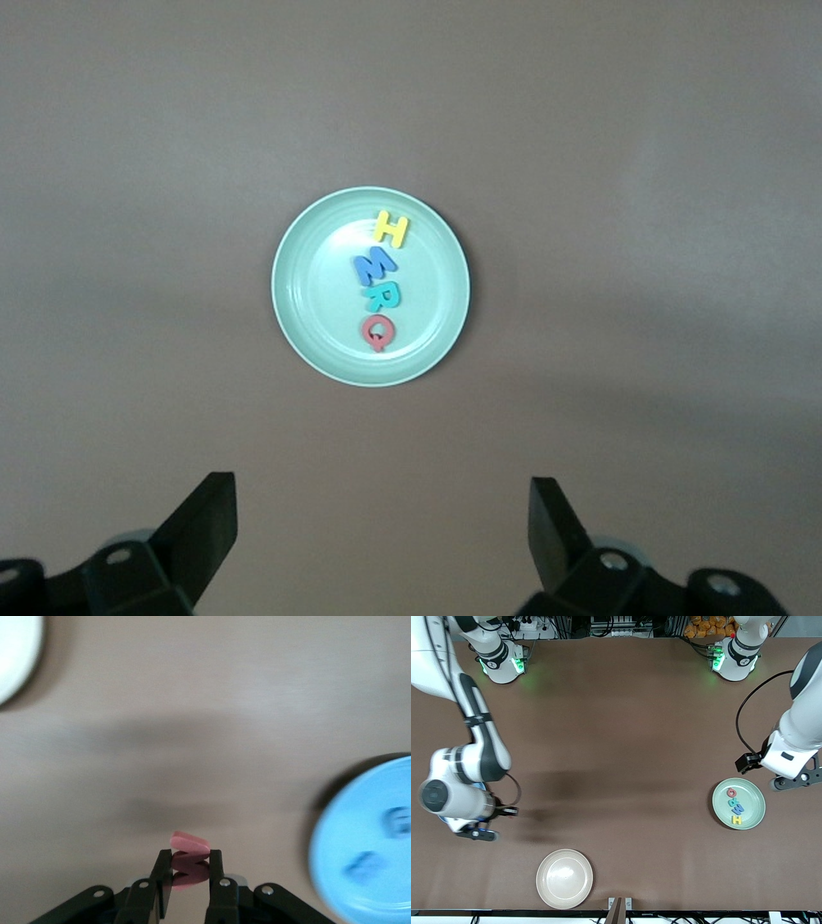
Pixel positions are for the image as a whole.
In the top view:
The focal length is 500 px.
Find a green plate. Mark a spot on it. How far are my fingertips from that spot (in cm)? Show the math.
Where the fingertips would meet: pixel (383, 501), depth ≈ 16.4 cm
Green plate: pixel (302, 302), depth ≈ 51.8 cm
Forward = object depth - fingertip depth = 51.8 - 16.4 = 35.4 cm
Right of the fingertips ≈ -10.7 cm
Down from the fingertips ≈ -7.4 cm
Total distance = sqrt(forward^2 + right^2 + down^2) = sqrt(35.4^2 + (-10.7)^2 + (-7.4)^2) = 37.7 cm
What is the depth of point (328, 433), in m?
0.547
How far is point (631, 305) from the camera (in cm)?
49.6
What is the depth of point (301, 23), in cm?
48.8
